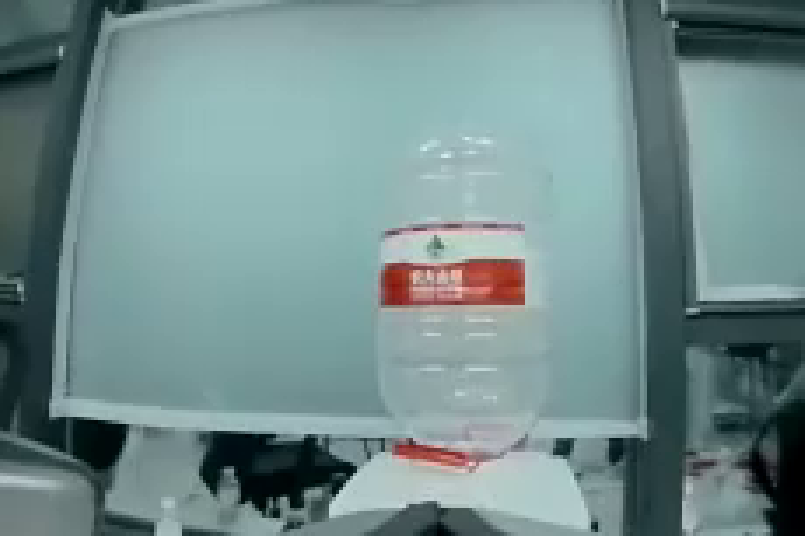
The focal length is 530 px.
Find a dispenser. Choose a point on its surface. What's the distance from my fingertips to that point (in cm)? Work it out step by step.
Where the fingertips would meet: pixel (405, 503), depth ≈ 10.7 cm
Dispenser: pixel (467, 485), depth ≈ 58.6 cm
Ahead = object depth - fingertip depth = 58.6 - 10.7 = 47.9 cm
Right of the fingertips ≈ 4.1 cm
Down from the fingertips ≈ 21.5 cm
Distance = √(ahead² + right² + down²) = √(47.9² + 4.1² + 21.5²) = 52.7 cm
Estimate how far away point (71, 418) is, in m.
1.35
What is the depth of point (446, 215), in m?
0.62
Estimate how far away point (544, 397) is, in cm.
64.6
